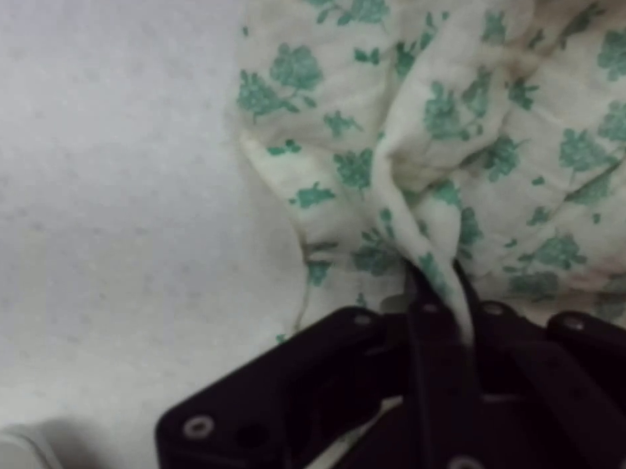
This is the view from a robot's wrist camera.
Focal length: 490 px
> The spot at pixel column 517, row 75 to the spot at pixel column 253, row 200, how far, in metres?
0.094 m
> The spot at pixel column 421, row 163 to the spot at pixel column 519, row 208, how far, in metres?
0.038 m
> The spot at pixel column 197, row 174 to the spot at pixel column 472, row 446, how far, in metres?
0.121 m
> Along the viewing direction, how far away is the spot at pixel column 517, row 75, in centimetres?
15.0 cm
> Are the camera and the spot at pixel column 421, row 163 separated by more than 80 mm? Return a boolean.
True
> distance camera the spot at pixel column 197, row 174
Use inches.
6.4 in
